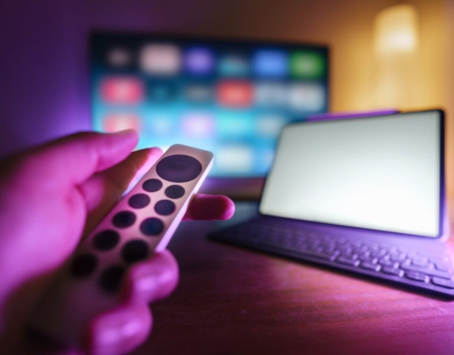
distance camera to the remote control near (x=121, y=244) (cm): 16.4
